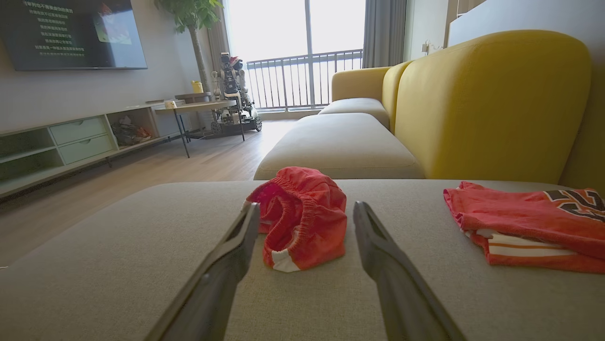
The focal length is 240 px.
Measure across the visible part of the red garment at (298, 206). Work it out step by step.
True size ≈ 13.6 cm
Endpoints: (287, 167), (315, 265)
Size in the image = √((315 − 287)² + (265 − 167)²) = 102 px
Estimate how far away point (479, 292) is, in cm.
24.0
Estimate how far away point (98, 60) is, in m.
2.188
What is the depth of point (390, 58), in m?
3.478
